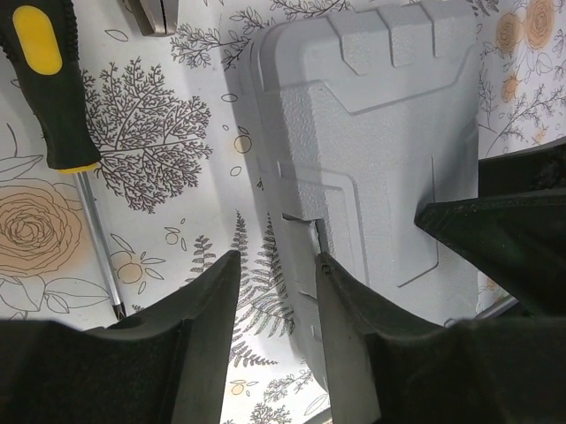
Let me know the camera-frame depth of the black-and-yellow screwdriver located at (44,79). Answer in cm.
Around 11.2 centimetres.

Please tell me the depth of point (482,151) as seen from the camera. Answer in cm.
Roughly 26.5 centimetres.

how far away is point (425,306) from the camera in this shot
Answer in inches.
About 7.6 inches from the camera.

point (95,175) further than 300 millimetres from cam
No

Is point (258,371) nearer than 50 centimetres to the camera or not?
Yes

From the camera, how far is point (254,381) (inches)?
Close to 8.2 inches.

